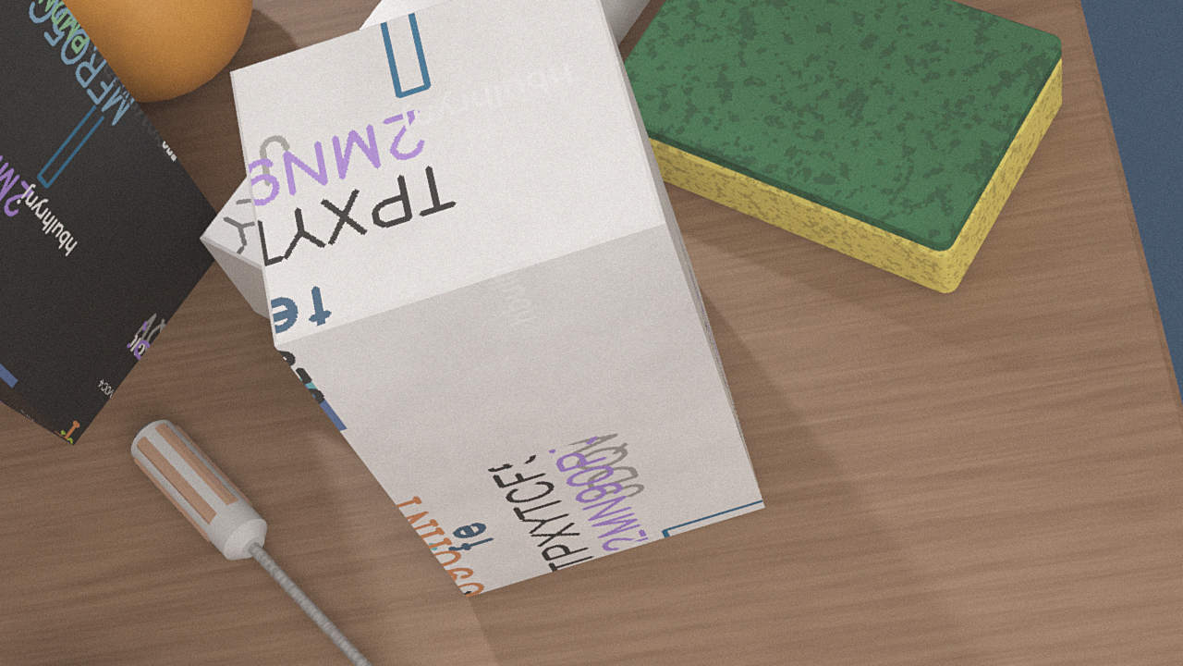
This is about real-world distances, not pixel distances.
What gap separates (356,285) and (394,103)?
40 millimetres

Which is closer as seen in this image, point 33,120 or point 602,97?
point 602,97

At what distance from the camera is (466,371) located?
0.37m

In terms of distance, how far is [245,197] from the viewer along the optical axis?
0.48 meters

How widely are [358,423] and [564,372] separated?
0.04 metres

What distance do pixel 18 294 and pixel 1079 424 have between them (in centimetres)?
25.2

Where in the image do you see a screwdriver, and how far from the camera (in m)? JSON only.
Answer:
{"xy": [219, 511], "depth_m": 0.471}

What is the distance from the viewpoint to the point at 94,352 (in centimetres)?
49.6

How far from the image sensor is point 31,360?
1.565ft

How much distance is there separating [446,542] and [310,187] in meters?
0.10

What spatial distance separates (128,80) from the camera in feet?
1.71

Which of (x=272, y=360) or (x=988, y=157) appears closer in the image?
(x=988, y=157)

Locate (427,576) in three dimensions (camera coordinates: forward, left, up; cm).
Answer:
(46.6, 3.9, -5.8)

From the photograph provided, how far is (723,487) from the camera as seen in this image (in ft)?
1.45

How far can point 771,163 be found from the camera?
1.535ft

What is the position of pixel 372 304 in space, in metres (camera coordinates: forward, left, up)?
(0.348, 0.039, 0.005)

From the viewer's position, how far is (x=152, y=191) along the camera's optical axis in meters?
0.49

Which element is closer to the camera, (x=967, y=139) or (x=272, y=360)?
(x=967, y=139)
